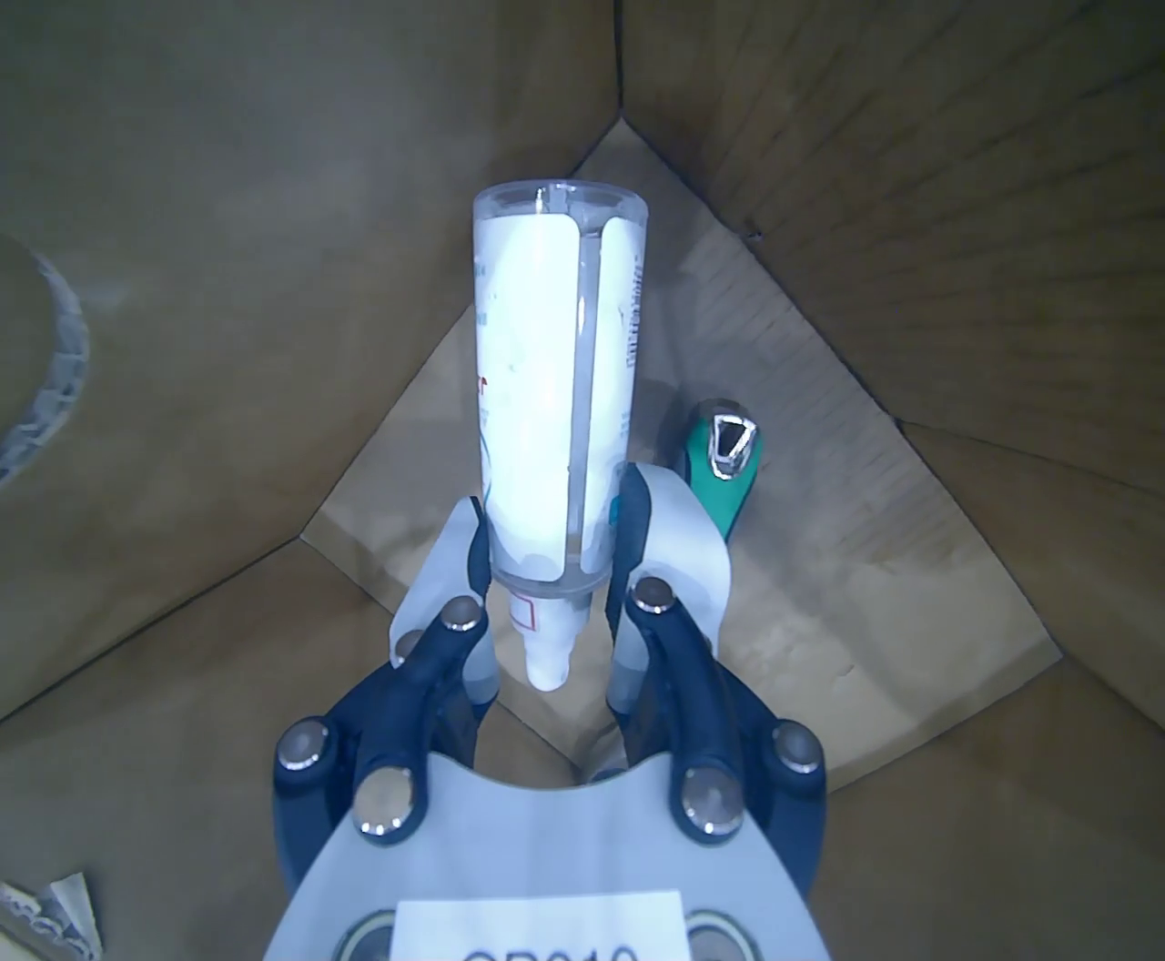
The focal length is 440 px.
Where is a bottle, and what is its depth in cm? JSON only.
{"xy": [556, 248], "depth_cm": 8.3}
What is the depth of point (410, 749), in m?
0.065
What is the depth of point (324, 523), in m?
0.211
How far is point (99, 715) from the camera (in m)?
0.117
